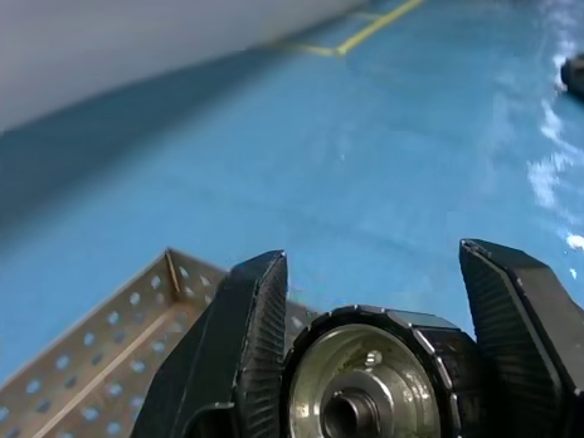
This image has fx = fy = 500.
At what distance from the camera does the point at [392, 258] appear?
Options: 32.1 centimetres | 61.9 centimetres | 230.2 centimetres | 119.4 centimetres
32.1 centimetres
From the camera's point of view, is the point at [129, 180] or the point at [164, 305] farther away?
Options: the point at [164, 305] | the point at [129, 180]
the point at [129, 180]
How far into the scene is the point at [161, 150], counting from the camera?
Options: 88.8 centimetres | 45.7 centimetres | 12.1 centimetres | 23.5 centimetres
45.7 centimetres
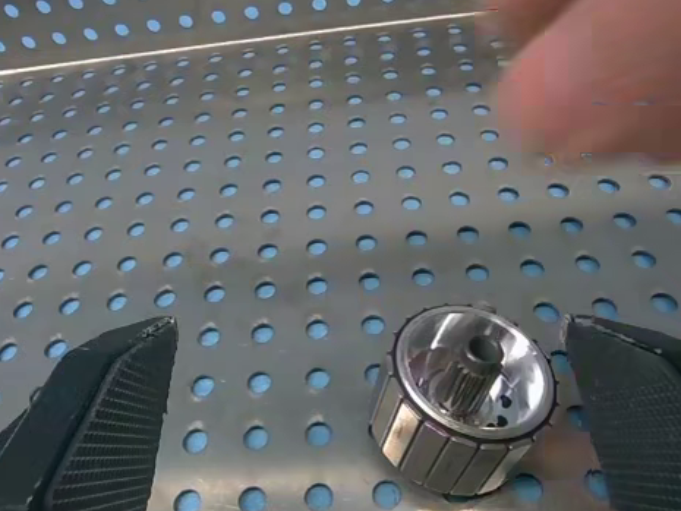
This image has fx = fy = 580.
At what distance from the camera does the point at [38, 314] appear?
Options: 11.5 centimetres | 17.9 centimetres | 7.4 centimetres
17.9 centimetres
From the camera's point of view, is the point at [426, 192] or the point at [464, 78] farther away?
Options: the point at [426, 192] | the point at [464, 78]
the point at [464, 78]
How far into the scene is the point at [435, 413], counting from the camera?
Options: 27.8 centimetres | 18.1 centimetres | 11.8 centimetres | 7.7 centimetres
11.8 centimetres
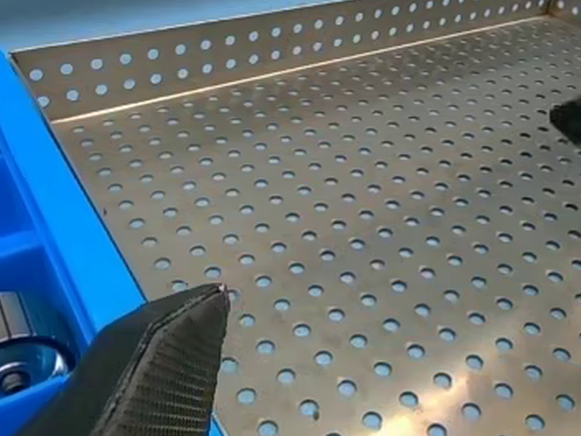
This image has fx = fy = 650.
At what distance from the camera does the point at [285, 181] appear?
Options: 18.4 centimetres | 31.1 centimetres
31.1 centimetres
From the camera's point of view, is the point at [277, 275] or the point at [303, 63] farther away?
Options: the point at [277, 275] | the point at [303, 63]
the point at [303, 63]
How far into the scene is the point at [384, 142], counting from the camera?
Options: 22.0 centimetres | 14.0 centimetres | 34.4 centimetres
34.4 centimetres
